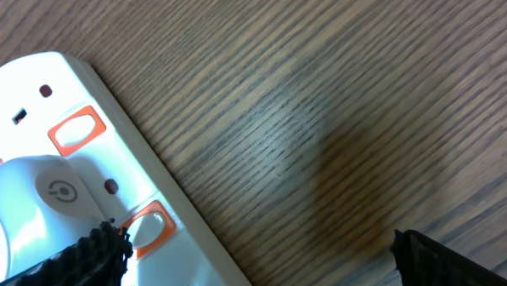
**Question:** displacement to the white elongated power strip, fingertip origin, gripper axes
(1) left by 0.092 metres / down by 0.030 metres / forward by 0.043 metres
(2) left by 0.092 metres / up by 0.030 metres / forward by 0.043 metres
(3) right by 0.092 metres / up by 0.030 metres / forward by 0.043 metres
(4) right by 0.092 metres / down by 0.030 metres / forward by 0.043 metres
**Answer:** 2

